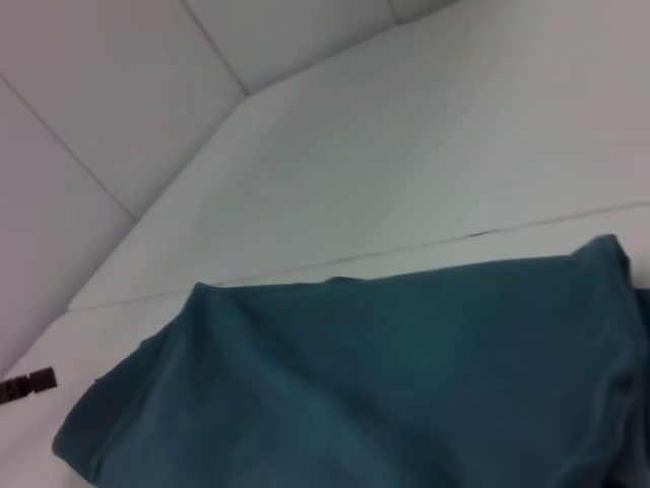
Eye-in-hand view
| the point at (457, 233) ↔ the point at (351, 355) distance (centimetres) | 13.8 |
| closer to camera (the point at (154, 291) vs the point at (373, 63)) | point at (154, 291) |
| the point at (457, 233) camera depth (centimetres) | 50.6 |
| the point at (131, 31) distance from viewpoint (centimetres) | 111.5 |
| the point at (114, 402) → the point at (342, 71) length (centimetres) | 68.2 |
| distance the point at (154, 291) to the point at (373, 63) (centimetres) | 49.6 |
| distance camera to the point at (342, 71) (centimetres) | 104.5 |
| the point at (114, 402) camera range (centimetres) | 57.2 |
